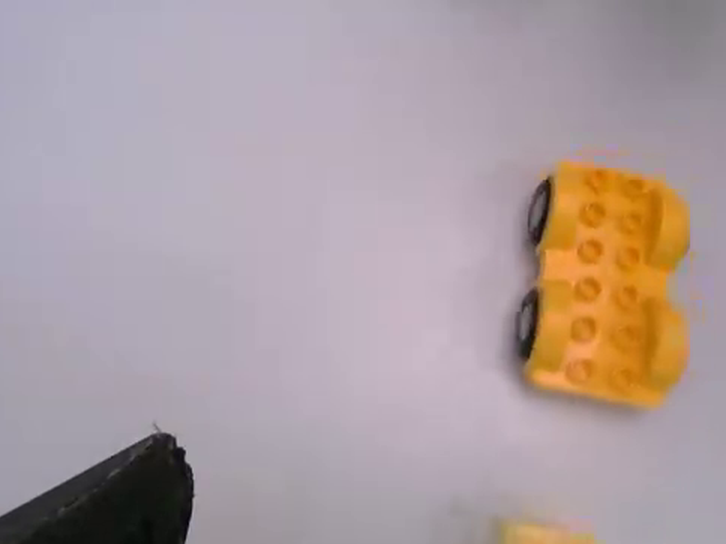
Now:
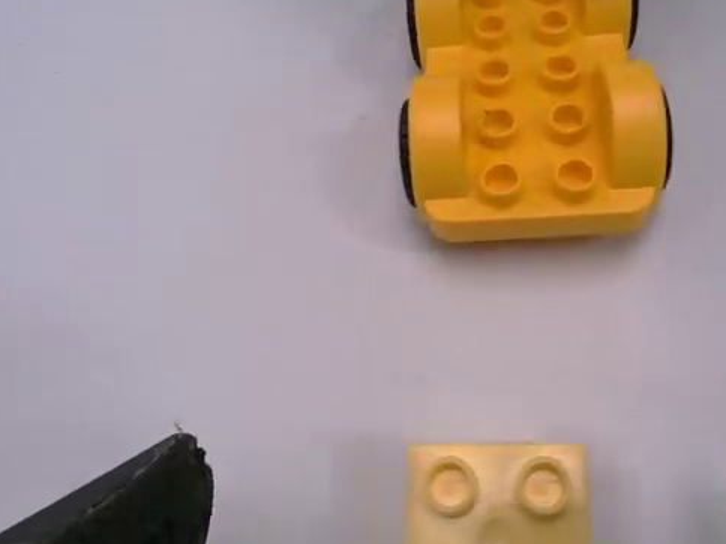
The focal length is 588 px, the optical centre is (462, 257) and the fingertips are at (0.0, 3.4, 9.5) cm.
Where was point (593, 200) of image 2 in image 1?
[630, 393]
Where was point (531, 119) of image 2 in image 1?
[606, 329]
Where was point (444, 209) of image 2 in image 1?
[543, 376]
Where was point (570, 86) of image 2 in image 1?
[633, 310]
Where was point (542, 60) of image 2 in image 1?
[620, 285]
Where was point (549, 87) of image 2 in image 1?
[621, 308]
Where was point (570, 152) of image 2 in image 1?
[624, 358]
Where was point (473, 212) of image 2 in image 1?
[559, 382]
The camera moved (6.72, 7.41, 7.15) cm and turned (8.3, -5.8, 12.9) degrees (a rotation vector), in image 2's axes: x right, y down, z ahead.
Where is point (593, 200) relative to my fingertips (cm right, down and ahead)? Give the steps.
Match in image 1: (630, 393)
Lens distortion: small
Without the rotation = (630, 393) rotated by (-8.3, 5.8, -12.9) degrees = (744, 441)
Shift in y = 441 - 200 = 241 px
Pixels from centre = 441 - 257 = 184 px
Depth = (focal length * move down - pixels from centre * move ahead) / shift = (588 * 7.41 - 184 * 7.15) / 241 = (4357.08 - 1315.6) / 241 = 3041.48 / 241 = 12.6 cm
Right of the camera = (x - centre x) * depth / focal length = (593 - 462) * 12.6 / 588 = 2.8 cm
Down from the camera = (y - centre y) * depth / focal length = (200 - 257) * 12.6 / 588 = -1.2 cm
Offset = (right, down, depth) - fingertips = (2.8, -1.2, 12.6) - (0.0, 3.4, 9.5) = (2.8, -4.6, 3.1) cm
If I closed now, would that point be between the fingertips? no
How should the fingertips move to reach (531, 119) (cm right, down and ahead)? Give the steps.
Match in image 1: (606, 329)
Lens distortion: small
Without the rotation = (606, 329) rotated by (-8.3, 5.8, -12.9) degrees = (698, 377)
Shift in y = 377 - 119 = 258 px
Pixels from centre = 377 - 257 = 120 px
Depth = (focal length * move down - pixels from centre * move ahead) / shift = (588 * 7.41 - 120 * 7.15) / 258 = (4357.08 - 858) / 258 = 3499.08 / 258 = 13.6 cm
Right of the camera = (x - centre x) * depth / focal length = (531 - 462) * 13.6 / 588 = 1.6 cm
Down from the camera = (y - centre y) * depth / focal length = (119 - 257) * 13.6 / 588 = -3.2 cm
Offset = (right, down, depth) - fingertips = (1.6, -3.2, 13.6) - (0.0, 3.4, 9.5) = (1.6, -6.6, 4.1) cm
If I closed now, would that point be between the fingertips? no
